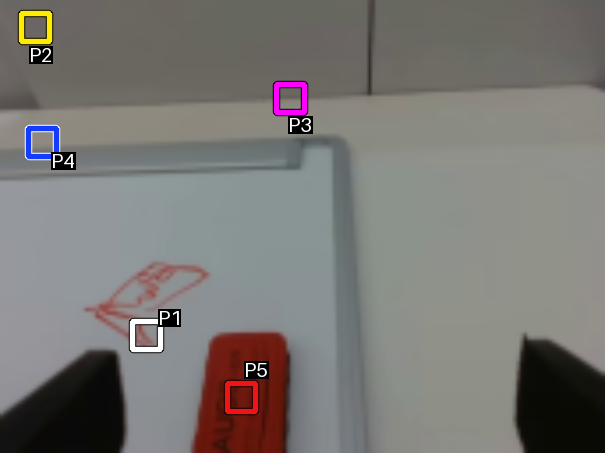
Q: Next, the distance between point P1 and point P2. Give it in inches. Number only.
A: 16.5
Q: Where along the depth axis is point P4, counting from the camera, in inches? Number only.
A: 26.8
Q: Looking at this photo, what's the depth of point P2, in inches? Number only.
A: 25.9
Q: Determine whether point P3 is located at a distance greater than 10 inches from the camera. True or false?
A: true
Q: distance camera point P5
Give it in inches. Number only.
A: 15.0
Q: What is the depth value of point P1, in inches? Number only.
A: 17.8
